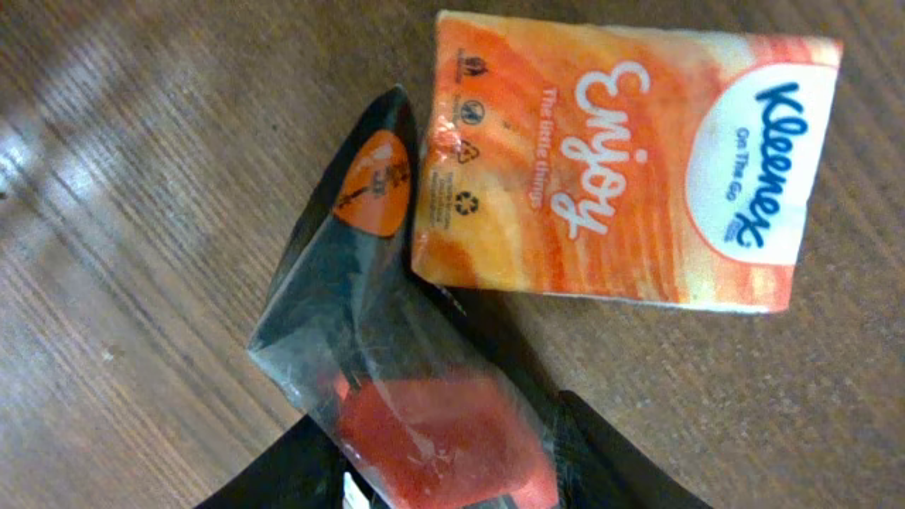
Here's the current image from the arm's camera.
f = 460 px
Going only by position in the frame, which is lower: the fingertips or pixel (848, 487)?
pixel (848, 487)
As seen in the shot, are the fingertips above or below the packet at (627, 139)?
below
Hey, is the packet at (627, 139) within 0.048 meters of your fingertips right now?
no
